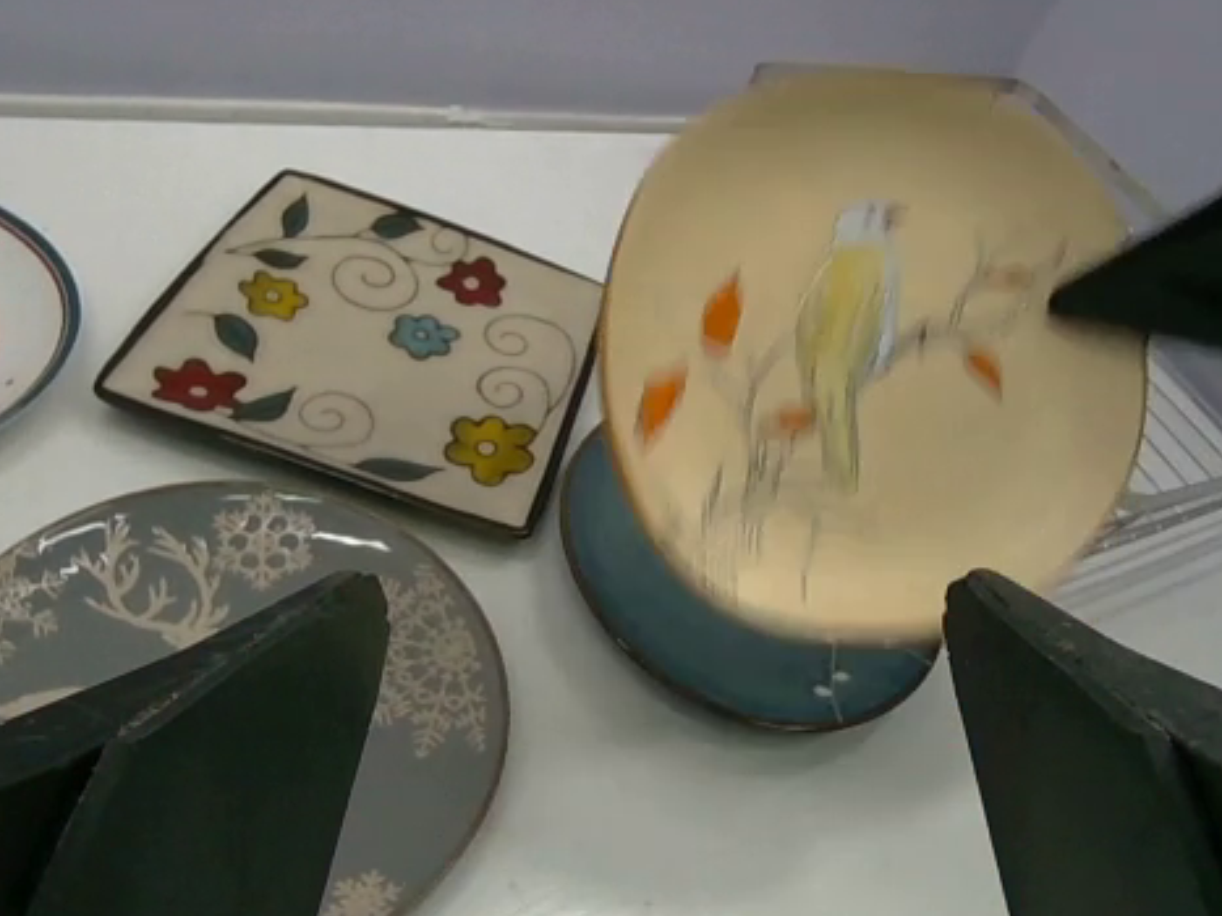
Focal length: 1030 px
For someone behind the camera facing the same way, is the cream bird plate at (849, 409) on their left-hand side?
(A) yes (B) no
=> B
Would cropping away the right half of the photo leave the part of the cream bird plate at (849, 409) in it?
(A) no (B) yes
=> A
